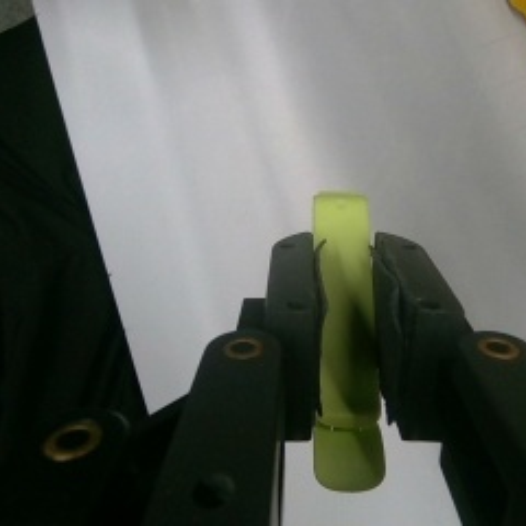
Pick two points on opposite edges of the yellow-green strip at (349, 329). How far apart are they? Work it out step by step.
True size ≈ 5.6 cm
Opposite edges: (349, 193), (349, 492)
Size in pixels = 492 - 193 = 299 px
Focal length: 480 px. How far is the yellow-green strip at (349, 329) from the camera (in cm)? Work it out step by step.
Distance = focal length * true size / size in pixels = 480 * 5.6 / 299 = 9.0 cm
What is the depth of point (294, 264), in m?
0.09
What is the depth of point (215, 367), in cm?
6.7
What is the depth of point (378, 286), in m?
0.09
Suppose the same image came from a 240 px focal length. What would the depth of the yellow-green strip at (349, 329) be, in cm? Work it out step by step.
Distance = focal length * true size / size in pixels = 240 * 5.6 / 299 = 4.5 cm
